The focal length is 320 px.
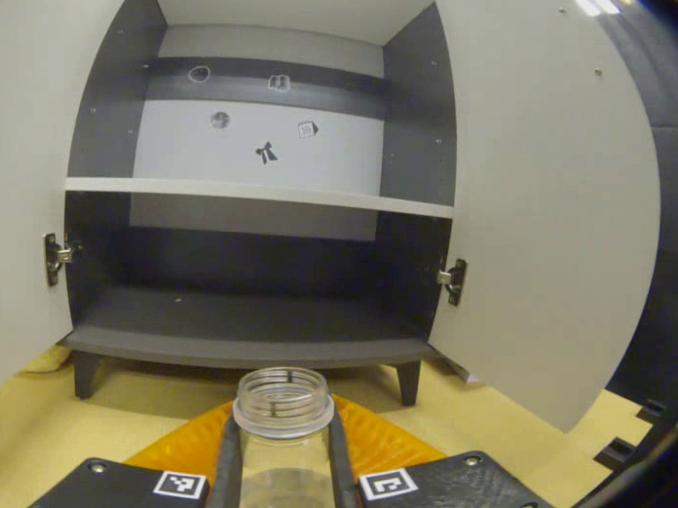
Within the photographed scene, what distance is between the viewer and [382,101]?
0.637m

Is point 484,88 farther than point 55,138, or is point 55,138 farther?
point 484,88

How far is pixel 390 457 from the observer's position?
0.086 metres

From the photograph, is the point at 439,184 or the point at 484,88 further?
the point at 439,184

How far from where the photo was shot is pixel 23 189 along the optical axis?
0.546 ft

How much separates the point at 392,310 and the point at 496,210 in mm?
292

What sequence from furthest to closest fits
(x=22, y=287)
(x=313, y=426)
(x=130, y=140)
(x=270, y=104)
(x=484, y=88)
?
(x=270, y=104) > (x=130, y=140) > (x=484, y=88) > (x=22, y=287) > (x=313, y=426)

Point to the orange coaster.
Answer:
[385, 447]

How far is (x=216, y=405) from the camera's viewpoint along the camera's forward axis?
0.370 metres

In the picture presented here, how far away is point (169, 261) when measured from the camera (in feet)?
1.715

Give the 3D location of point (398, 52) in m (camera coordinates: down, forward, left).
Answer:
(-0.492, 0.539, -0.155)

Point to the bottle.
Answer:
(286, 464)

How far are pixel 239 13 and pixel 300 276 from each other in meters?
0.668

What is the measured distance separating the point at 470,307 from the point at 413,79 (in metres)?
0.470

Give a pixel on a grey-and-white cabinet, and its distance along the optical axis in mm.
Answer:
(254,191), 295 mm

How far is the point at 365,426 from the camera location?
0.108m

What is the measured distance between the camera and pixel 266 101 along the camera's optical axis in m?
0.555

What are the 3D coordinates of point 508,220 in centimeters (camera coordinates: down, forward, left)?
(-3.9, 30.3, -18.6)

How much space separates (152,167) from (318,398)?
1.938ft

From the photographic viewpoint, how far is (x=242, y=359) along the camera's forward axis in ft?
1.054
